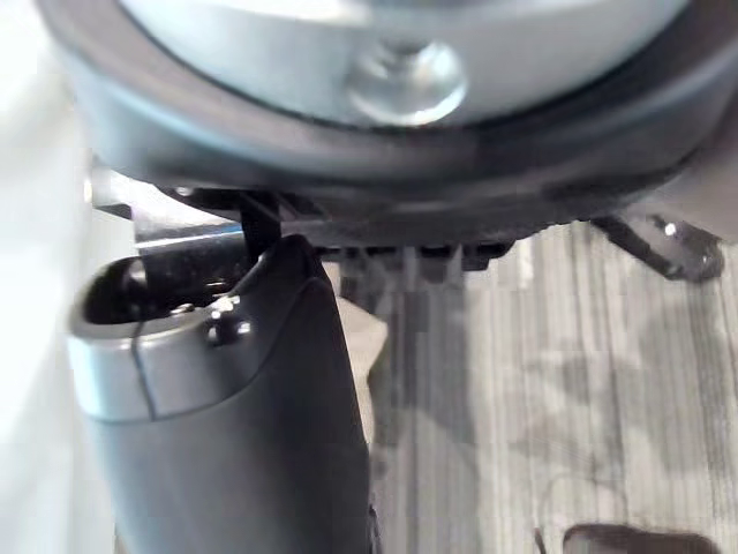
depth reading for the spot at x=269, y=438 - 2.1 inches
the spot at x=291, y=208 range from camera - 2.7 inches
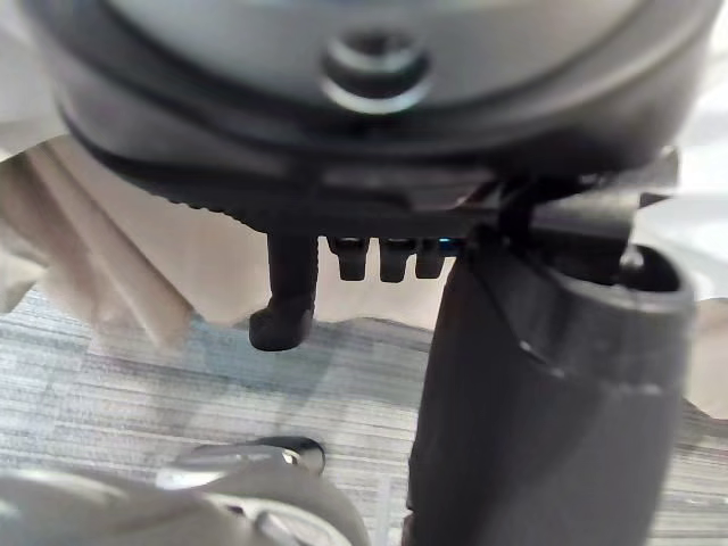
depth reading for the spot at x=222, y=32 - 1.7 inches
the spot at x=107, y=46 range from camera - 1.8 inches
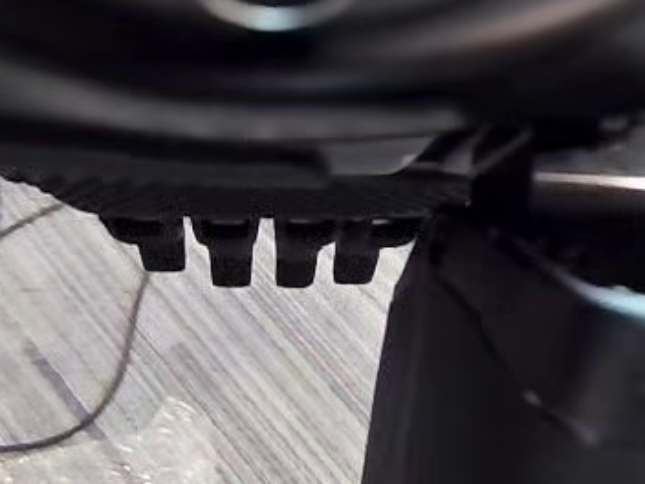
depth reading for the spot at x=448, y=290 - 2.4 inches
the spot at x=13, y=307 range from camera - 22.9 inches
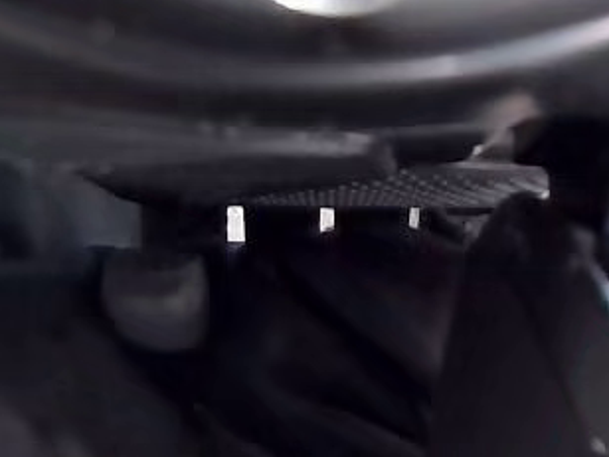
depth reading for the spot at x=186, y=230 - 4.0 inches
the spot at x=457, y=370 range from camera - 2.8 inches
